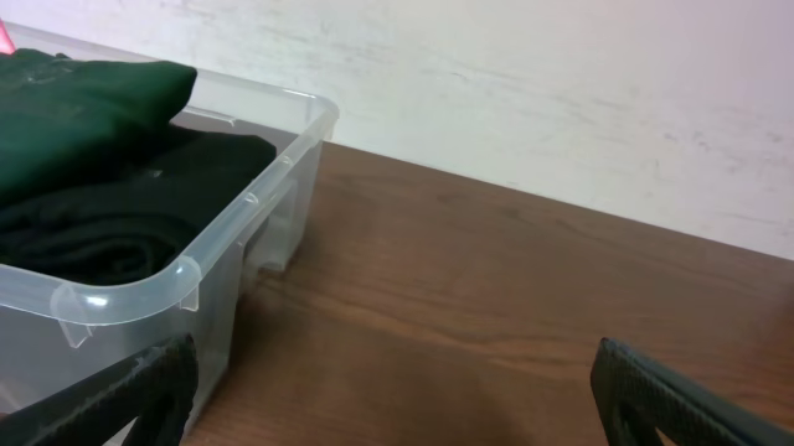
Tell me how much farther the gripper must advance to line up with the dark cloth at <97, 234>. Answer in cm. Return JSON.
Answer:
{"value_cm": 8.7}
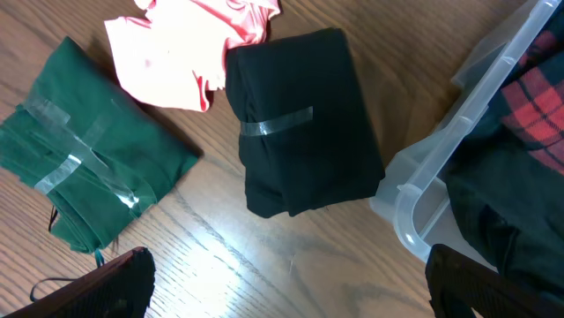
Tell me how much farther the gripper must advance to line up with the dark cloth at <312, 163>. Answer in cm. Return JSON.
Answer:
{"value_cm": 16.8}
